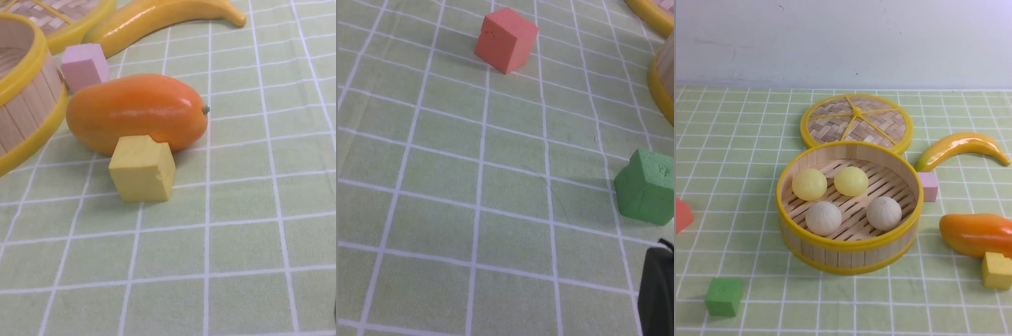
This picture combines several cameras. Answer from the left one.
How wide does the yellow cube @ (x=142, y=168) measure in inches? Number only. 2.1
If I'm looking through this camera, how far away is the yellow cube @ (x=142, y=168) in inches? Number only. 12.1
